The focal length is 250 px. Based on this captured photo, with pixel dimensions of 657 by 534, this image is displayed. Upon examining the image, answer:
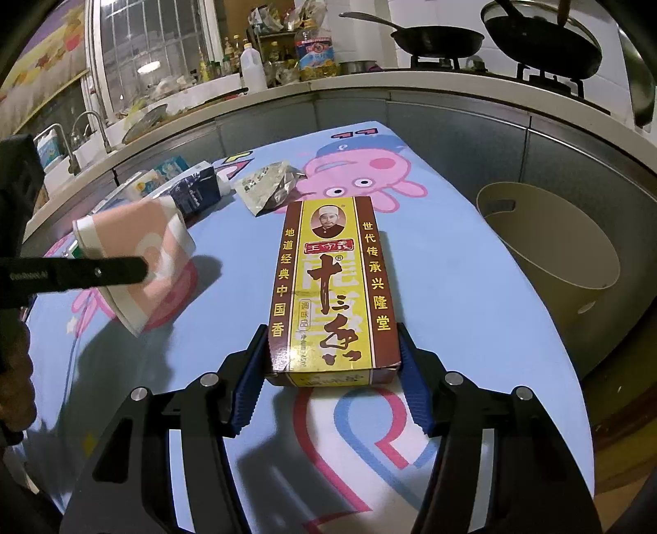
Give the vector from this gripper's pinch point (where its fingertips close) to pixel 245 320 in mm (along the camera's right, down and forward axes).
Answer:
(-54, -4, 20)

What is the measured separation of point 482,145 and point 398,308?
435 mm

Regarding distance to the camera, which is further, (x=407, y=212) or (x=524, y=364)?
(x=407, y=212)

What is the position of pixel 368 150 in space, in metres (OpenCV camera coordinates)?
(0.050, -0.158, 0.311)

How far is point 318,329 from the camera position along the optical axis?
10.7cm

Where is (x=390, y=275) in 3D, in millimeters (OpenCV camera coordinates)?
(38, 4, 156)

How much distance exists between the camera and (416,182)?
0.23 metres

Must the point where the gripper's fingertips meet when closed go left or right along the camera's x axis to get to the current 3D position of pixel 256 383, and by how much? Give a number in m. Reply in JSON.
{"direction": "left", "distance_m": 0.030}

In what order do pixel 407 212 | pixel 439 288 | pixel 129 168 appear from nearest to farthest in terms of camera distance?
pixel 439 288, pixel 407 212, pixel 129 168

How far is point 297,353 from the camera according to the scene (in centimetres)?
10.1

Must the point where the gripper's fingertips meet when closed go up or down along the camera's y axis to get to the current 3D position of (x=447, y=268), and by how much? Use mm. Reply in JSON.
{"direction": "up", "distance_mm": 36}

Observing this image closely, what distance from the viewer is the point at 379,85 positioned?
0.51 metres

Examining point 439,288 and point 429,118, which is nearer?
point 439,288

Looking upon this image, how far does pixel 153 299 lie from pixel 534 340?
0.24 meters

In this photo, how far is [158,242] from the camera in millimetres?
150

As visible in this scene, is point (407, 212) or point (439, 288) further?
point (407, 212)

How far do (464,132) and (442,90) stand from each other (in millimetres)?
102

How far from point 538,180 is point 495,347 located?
0.39 meters

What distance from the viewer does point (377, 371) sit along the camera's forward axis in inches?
3.78

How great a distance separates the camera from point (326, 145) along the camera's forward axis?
35.1 centimetres

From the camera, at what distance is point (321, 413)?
105 millimetres

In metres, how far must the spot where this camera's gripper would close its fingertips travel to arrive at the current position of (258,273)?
0.08

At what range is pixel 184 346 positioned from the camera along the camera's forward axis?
0.457ft

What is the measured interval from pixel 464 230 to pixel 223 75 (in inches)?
55.36

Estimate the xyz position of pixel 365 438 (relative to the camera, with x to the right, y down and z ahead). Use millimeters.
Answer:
(15, 76, 94)

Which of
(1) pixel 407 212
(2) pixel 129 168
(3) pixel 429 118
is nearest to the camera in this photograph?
(1) pixel 407 212

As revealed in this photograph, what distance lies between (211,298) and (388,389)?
0.13 meters
